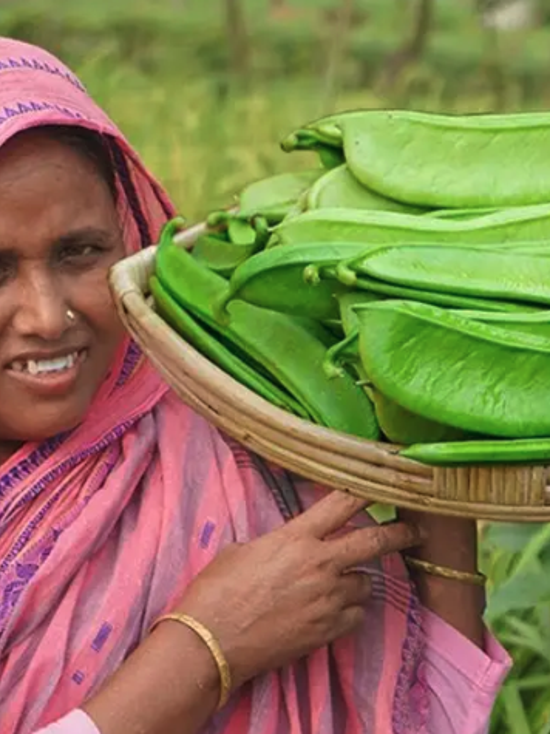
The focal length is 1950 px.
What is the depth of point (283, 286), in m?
2.045
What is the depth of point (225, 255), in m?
2.238
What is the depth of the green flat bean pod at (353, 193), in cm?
222.1
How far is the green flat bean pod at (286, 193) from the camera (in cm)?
231.4
